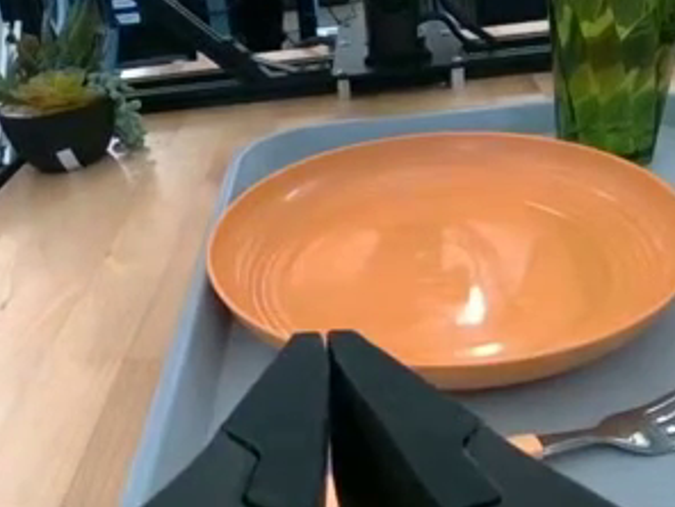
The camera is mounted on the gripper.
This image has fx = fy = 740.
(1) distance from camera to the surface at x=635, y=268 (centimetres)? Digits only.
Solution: 37.0
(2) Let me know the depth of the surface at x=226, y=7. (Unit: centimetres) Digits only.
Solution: 176.9
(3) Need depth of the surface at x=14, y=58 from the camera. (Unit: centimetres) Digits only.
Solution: 60.4
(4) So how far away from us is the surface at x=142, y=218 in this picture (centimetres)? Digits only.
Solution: 52.3
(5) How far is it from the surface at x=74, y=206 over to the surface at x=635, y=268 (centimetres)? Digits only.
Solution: 39.4
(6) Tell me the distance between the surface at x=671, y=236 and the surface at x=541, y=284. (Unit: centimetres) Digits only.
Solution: 6.4
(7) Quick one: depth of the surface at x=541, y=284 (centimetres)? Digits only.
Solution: 38.2
